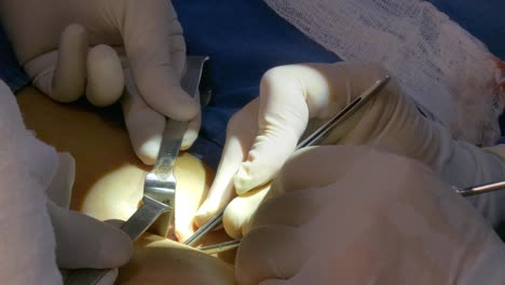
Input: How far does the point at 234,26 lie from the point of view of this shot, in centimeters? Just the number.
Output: 59.5
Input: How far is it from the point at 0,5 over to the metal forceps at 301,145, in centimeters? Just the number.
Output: 18.1
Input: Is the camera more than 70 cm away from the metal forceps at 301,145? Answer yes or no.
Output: no
